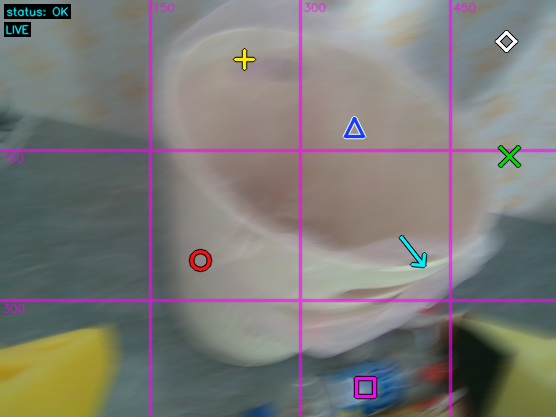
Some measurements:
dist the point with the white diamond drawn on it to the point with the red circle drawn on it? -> 52.9 centimetres.
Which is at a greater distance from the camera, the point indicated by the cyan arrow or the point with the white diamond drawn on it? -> The point with the white diamond drawn on it.
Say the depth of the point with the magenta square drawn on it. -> 38.2 centimetres.
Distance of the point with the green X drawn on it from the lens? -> 63.6 centimetres.
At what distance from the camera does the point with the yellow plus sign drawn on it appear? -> 32.4 centimetres.
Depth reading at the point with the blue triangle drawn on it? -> 39.0 centimetres.
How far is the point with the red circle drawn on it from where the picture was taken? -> 19.2 centimetres.
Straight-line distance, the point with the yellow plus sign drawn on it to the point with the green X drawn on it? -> 56.7 centimetres.
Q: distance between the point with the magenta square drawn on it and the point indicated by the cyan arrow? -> 25.4 centimetres.
